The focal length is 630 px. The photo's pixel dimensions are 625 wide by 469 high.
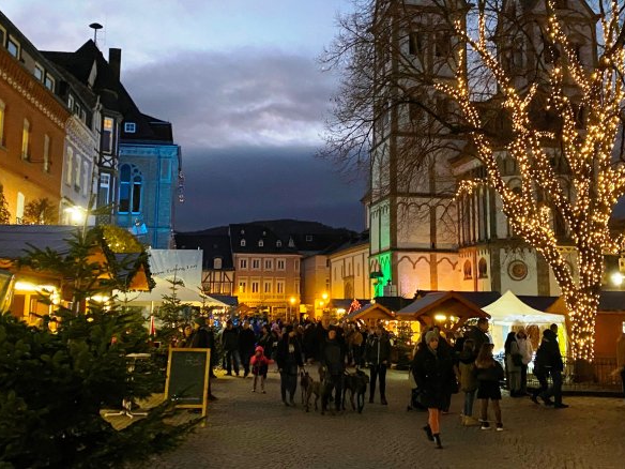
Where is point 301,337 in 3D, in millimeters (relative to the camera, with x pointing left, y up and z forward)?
(296, -2729, 16734)

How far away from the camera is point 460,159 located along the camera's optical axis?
1995 inches

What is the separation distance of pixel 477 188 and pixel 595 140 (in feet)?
102

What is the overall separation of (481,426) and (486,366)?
1.31 meters

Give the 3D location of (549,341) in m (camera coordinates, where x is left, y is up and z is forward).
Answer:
(-5.73, -2.57, 15.31)

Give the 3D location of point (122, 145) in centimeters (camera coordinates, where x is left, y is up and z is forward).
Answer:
(1435, 676, 4780)

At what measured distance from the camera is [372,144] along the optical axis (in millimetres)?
19678

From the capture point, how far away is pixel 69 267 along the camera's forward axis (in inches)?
193

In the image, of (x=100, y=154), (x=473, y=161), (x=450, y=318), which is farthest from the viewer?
(x=473, y=161)

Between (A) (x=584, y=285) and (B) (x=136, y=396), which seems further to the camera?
(A) (x=584, y=285)

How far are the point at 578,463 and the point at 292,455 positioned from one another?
159 inches

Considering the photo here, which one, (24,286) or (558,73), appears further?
(558,73)

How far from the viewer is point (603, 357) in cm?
1933

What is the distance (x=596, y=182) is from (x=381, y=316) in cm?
1172

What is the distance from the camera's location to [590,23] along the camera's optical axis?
64.5 feet

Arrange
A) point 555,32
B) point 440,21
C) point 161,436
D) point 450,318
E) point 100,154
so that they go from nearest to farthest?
point 161,436, point 555,32, point 440,21, point 450,318, point 100,154

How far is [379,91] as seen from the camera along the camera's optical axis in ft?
62.7

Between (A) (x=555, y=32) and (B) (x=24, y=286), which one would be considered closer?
(B) (x=24, y=286)

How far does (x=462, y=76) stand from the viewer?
18.9 metres

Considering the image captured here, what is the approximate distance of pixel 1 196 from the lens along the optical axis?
18.3 meters

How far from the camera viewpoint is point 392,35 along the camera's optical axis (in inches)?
745

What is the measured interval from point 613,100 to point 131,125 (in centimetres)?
3878

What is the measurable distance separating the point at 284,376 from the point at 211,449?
226 inches
